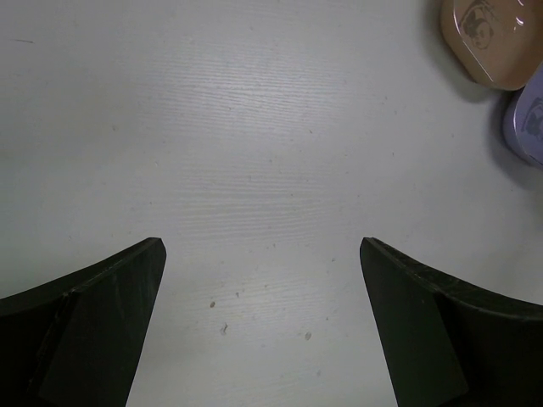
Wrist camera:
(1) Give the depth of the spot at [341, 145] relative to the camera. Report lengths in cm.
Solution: 33.2
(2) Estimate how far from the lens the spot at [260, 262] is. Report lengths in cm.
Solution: 31.5
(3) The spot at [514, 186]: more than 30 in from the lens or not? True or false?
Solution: False
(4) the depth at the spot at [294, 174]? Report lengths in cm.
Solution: 31.8
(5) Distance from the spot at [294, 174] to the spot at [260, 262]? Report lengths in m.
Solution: 0.090
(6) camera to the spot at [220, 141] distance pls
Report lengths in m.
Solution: 0.291
